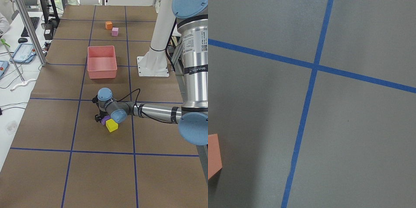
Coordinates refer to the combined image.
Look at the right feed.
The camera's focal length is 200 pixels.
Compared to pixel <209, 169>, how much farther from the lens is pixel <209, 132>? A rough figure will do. 55 mm
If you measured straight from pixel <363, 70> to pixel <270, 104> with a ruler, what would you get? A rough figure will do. 182 mm
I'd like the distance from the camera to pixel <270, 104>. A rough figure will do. 355 mm
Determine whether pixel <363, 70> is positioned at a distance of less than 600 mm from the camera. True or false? True
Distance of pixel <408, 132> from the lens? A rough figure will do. 387 mm
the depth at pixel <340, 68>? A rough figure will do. 371 mm
